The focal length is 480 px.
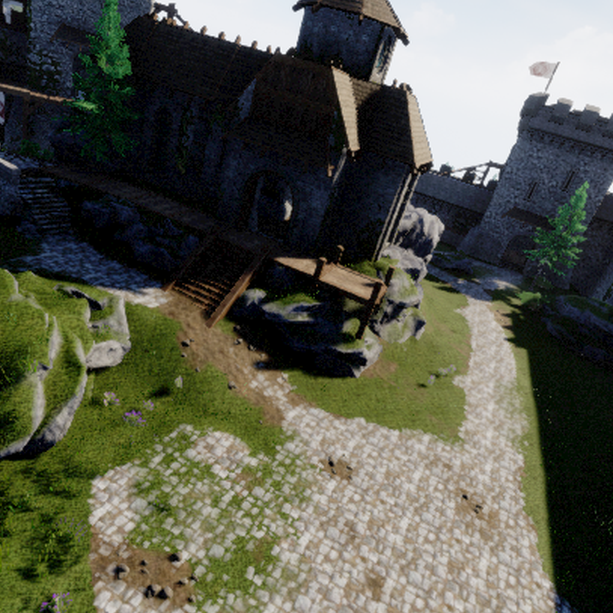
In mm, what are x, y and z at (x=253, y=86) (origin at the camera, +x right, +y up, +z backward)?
(-2769, 11150, -25047)

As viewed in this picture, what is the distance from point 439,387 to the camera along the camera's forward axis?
2614 centimetres

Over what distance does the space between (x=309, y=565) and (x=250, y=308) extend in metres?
12.0

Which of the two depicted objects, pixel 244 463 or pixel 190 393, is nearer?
pixel 244 463

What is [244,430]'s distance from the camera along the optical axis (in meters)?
18.5

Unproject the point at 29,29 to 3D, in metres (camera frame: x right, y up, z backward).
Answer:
(-23.53, 23.35, -40.57)

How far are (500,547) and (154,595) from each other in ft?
39.2

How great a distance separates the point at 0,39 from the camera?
4148 centimetres

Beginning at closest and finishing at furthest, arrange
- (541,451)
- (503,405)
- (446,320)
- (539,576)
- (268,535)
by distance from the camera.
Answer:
(268,535) → (539,576) → (541,451) → (503,405) → (446,320)

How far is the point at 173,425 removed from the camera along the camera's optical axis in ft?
57.7

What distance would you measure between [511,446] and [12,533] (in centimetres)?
2065

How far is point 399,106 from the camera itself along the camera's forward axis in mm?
26847

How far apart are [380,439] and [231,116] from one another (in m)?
18.6

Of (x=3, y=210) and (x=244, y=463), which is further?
(x=3, y=210)

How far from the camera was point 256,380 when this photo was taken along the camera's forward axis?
21134 millimetres

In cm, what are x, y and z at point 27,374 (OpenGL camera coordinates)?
(-898, -220, -1486)

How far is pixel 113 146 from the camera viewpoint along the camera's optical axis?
31119mm

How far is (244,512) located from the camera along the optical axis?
1501 cm

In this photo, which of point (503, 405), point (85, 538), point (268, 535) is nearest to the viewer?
point (85, 538)

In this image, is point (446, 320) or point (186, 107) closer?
point (186, 107)

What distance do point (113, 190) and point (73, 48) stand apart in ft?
77.7

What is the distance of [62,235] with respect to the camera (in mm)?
25007

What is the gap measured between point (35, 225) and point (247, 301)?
12.6 meters
